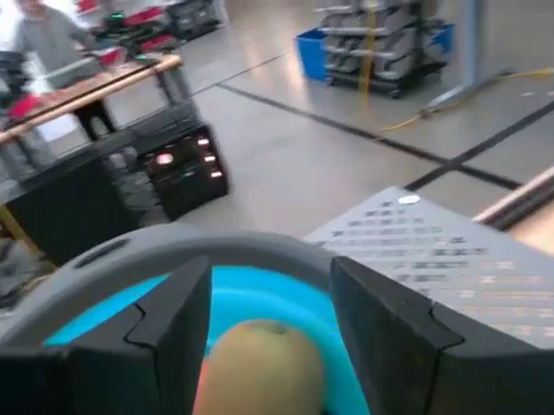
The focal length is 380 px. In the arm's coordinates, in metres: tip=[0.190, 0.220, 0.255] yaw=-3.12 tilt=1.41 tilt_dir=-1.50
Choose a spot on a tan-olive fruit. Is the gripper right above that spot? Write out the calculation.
Tan-olive fruit: at (257, 368)
Going straight down, the gripper lands at: (311, 397)
Gap right in the picture ≈ -0.017 m
Gap up in the picture ≈ 0.007 m
Picture right, in the arm's axes = (cos(yaw), sin(yaw)) = (cos(-3.12), sin(-3.12)) = (-1.000, -0.022)
Picture up, in the arm's axes = (-sin(yaw), cos(yaw)) = (0.022, -1.000)
Move = gap right × picture right + gap up × picture up = -0.017 × (-1.000, -0.022) + 0.007 × (0.022, -1.000) = (0.017, -0.007) m
Target = tip + move = (0.190, 0.220) + (0.017, -0.007) = (0.207, 0.213) m
Length of the move = √(0.017² + (-0.007)²) = 0.018 m
Lined up (within 0.02 m)? 0.018 < 0.02, so yes
